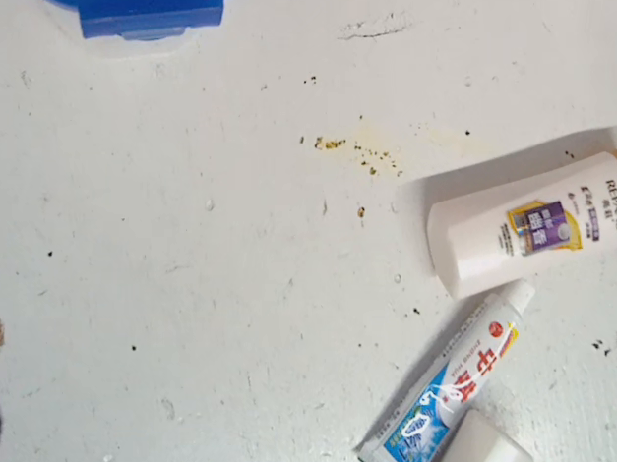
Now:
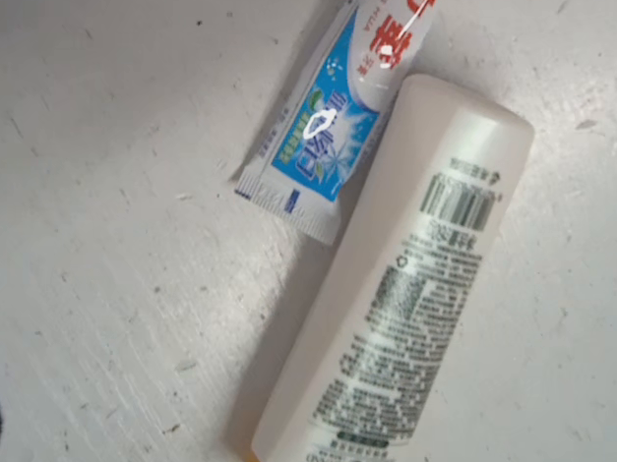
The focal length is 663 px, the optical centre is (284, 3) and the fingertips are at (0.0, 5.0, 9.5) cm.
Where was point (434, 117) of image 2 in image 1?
[484, 439]
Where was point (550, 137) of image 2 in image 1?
out of view
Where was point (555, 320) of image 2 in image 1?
out of view
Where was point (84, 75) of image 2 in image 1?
[292, 360]
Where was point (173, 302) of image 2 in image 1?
out of view
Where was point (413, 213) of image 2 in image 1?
out of view
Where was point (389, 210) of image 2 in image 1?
out of view
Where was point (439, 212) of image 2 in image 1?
out of view
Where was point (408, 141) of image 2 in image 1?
[468, 451]
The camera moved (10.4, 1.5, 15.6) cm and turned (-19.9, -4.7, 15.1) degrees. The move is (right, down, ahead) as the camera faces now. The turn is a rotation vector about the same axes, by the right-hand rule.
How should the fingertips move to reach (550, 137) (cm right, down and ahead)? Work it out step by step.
In image 1: out of view, so can't triangulate
Depth by eye ≈ 19.2 cm
Right of the camera ≈ 7.6 cm
Down from the camera ≈ 3.6 cm
Offset = (right, down, depth) - fingertips = (7.6, 3.6, 19.2) - (0.0, 5.0, 9.5) = (7.6, -1.4, 9.7) cm
Between the fingers? no
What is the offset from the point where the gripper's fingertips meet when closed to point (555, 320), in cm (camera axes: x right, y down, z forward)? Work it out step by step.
In image 1: out of view, so can't triangulate
Depth by eye ≈ 19.9 cm
Right of the camera ≈ 8.0 cm
Down from the camera ≈ 8.9 cm
Offset = (right, down, depth) - fingertips = (8.0, 8.9, 19.9) - (0.0, 5.0, 9.5) = (8.0, 3.9, 10.4) cm
Between the fingers? no
